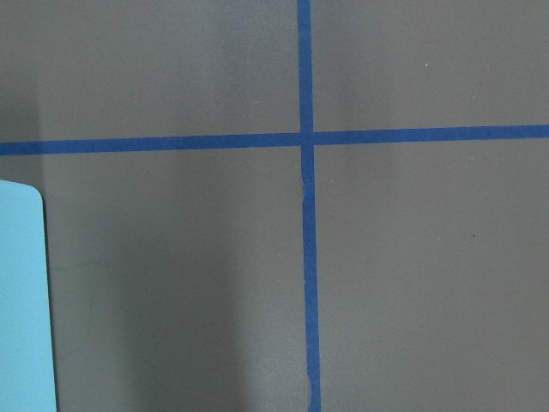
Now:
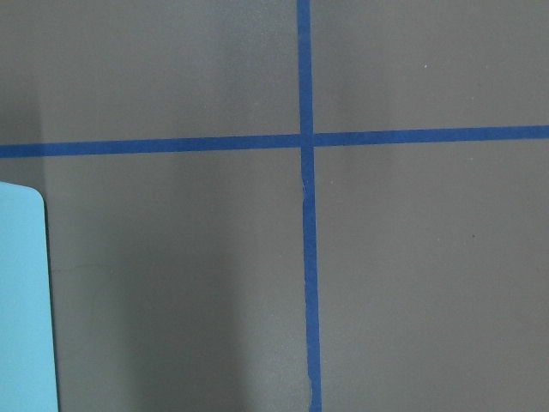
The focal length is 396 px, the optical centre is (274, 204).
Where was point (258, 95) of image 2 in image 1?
[258, 93]
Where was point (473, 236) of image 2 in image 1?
[474, 236]
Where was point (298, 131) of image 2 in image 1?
[298, 130]
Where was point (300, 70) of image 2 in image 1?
[300, 68]
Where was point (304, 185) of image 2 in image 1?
[304, 184]
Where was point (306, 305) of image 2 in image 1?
[306, 304]
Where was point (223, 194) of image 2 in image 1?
[222, 192]
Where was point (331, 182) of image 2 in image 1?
[331, 181]
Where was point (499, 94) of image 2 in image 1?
[501, 93]
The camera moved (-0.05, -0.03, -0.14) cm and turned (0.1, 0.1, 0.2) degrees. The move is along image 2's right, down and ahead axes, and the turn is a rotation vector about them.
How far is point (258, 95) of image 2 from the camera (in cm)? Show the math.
In image 1: (258, 93)
Lens distortion: small
Without the rotation = (258, 93) rotated by (-0.1, -0.1, -0.2) degrees = (257, 94)
Shift in x = 257 - 258 = -1 px, too small to triangulate
Depth ~ 30.3 cm
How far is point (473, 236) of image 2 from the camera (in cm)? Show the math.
In image 1: (474, 236)
Lens distortion: small
Without the rotation = (474, 236) rotated by (-0.1, -0.1, -0.2) degrees = (473, 236)
Shift in x = 473 - 473 = 0 px, too small to triangulate
Depth ~ 30.7 cm
